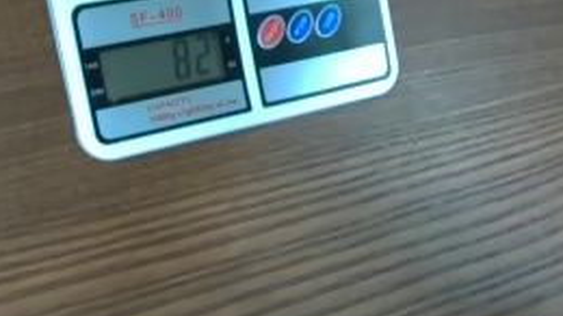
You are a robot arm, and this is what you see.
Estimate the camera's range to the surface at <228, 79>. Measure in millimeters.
293
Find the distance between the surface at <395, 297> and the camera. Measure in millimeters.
341
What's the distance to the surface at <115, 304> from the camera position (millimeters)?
284
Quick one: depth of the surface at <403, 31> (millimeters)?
352
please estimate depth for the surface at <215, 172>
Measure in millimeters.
305
